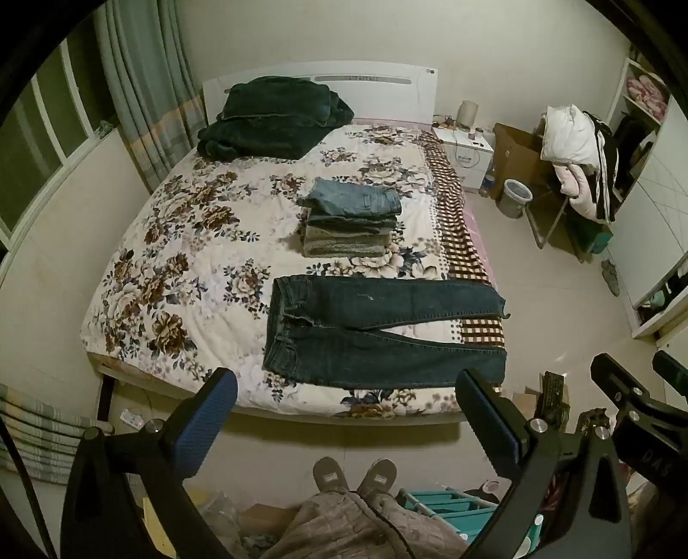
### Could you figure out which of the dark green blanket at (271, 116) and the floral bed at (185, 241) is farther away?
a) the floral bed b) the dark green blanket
b

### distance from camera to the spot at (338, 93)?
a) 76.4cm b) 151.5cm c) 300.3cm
b

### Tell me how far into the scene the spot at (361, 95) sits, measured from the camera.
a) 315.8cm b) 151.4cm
b

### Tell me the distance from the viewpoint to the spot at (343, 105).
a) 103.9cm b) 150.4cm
b

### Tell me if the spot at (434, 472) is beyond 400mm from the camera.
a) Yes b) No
a

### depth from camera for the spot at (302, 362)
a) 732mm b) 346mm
a

